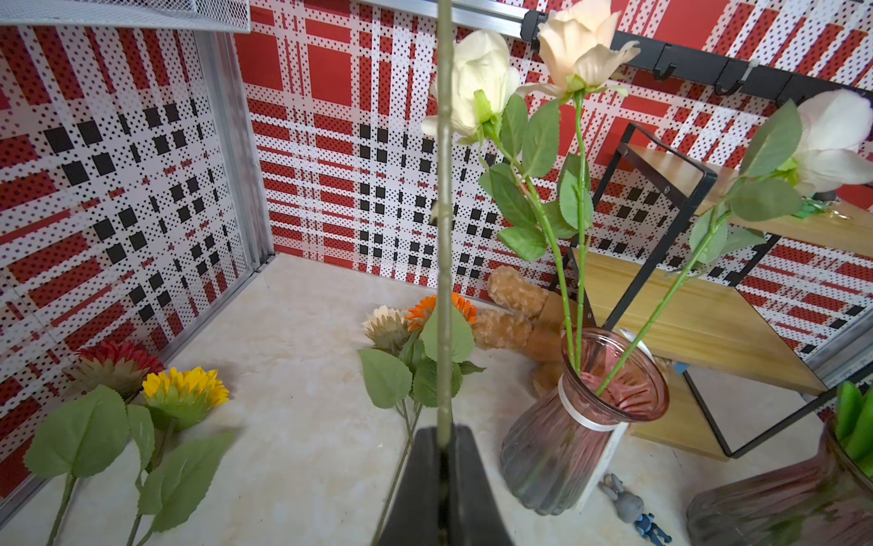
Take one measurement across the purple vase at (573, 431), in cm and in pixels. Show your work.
True size ≈ 22.5 cm
Edge pixels: (518, 500), (643, 345)
Size in the image = √((643 − 518)² + (500 − 345)²) = 199 px
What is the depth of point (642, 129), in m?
0.40
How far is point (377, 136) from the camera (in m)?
0.53
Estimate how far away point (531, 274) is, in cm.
66.0
